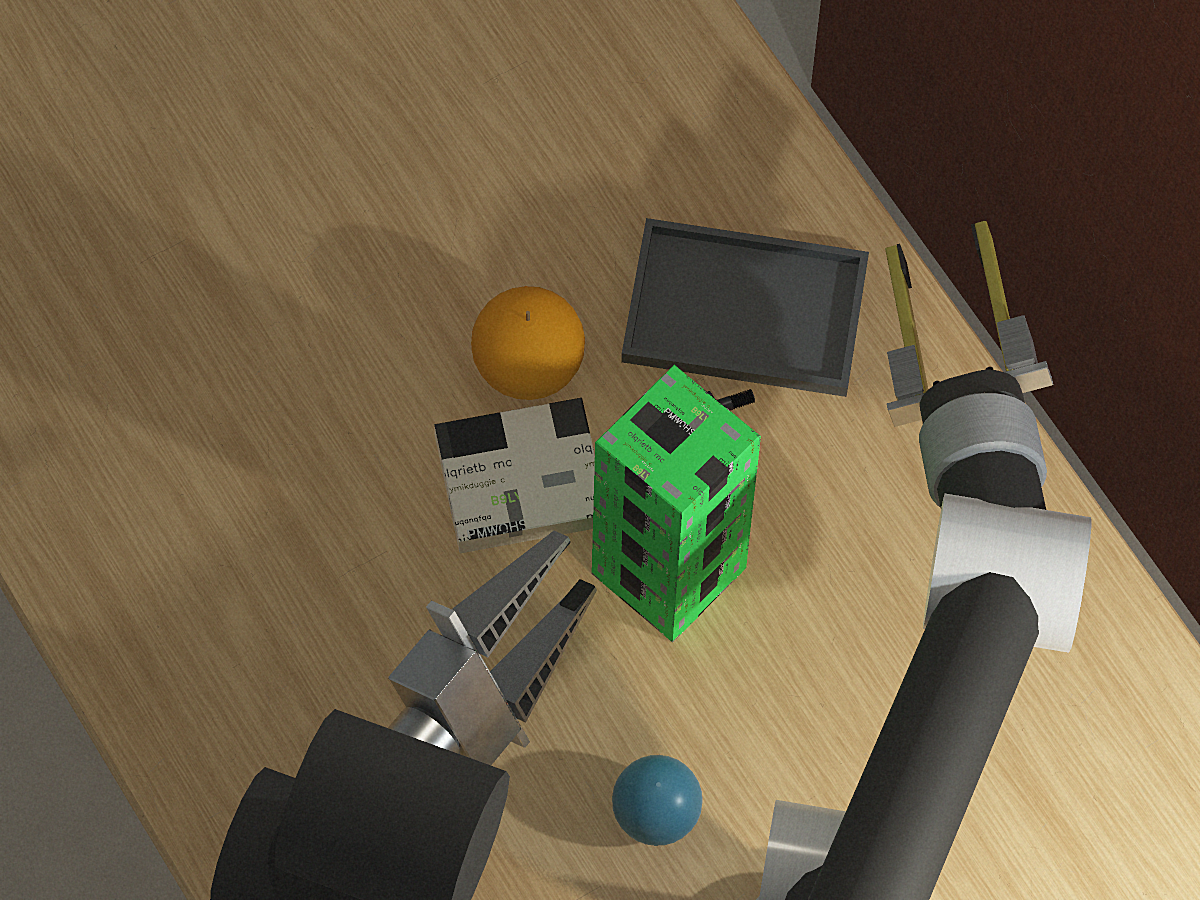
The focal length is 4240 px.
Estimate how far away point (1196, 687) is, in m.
2.721
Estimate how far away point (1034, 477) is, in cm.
259.9
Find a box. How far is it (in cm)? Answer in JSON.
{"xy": [673, 502], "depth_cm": 254.8}
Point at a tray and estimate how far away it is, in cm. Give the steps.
Location: (745, 307)
Edges: (633, 289), (857, 324)
Size in pixels = √((857 - 633)² + (324 - 289)²) = 227 px
Physical size ≈ 15.1 cm
Depth = focal length × physical size / size in pixels = 4240 × 15.1 / 227 = 282.0 cm
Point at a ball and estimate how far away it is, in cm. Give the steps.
Location: (657, 800)
Edges: (625, 768), (688, 831)
Size in pixels = √((688 - 625)² + (831 - 768)²) = 89 px
Physical size ≈ 5.5 cm
Depth = focal length × physical size / size in pixels = 4240 × 5.5 / 89 = 262.0 cm
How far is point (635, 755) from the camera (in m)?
2.697
